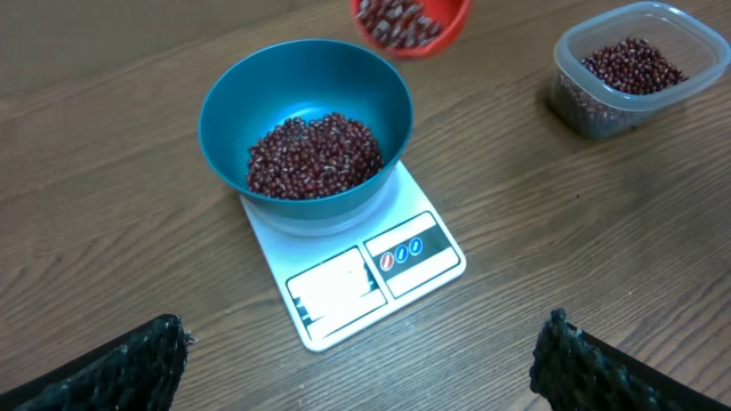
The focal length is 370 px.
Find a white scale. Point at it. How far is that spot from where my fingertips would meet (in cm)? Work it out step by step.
Where the fingertips would meet: at (363, 337), depth ≈ 9.5 cm
White scale: at (361, 262), depth ≈ 31.5 cm
Forward = object depth - fingertip depth = 31.5 - 9.5 = 22.0 cm
Right of the fingertips ≈ -0.4 cm
Down from the fingertips ≈ 1.3 cm
Straight-line distance = sqrt(forward^2 + right^2 + down^2) = sqrt(22.0^2 + (-0.4)^2 + 1.3^2) = 22.0 cm
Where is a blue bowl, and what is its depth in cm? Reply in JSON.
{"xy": [311, 78], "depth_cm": 35.3}
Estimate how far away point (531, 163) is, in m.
0.388
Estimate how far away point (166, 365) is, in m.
0.088
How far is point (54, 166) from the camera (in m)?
0.397
